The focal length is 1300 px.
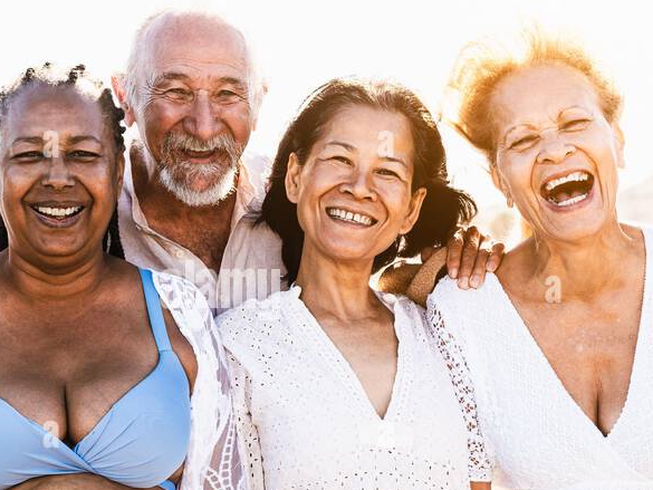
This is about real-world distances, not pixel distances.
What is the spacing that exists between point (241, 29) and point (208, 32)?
17cm

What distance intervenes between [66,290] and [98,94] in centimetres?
63

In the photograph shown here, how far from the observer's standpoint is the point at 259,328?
415 cm

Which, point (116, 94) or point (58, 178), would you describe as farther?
point (116, 94)

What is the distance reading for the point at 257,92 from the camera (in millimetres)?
5235

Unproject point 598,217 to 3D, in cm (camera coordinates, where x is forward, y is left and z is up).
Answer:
(428, -87, 9)

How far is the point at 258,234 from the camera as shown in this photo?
486 cm

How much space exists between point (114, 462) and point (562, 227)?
165 centimetres

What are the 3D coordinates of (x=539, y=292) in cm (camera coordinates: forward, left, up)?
(444, -71, -16)

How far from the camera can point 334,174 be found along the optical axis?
4.20 meters

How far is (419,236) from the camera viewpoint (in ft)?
15.3

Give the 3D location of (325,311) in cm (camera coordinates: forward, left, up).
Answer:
(425, 0, -22)

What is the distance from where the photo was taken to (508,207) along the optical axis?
4725mm

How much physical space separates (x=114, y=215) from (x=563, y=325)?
1.52 meters

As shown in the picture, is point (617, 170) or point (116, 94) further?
point (116, 94)

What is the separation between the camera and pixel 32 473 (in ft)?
11.9

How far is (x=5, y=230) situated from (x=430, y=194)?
1.47 meters

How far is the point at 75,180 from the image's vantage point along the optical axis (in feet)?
12.8

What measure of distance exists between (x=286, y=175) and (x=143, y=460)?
3.98 feet

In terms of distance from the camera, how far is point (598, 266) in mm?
4428

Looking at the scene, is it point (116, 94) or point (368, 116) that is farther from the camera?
point (116, 94)
